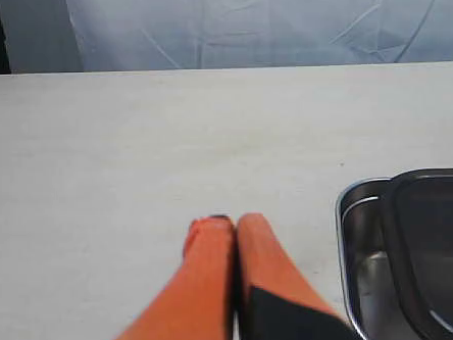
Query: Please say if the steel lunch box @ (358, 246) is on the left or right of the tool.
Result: Right.
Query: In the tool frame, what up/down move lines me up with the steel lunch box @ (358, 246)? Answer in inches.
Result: 5.5 inches down.
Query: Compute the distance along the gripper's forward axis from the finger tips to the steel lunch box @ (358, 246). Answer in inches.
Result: 8.2 inches.
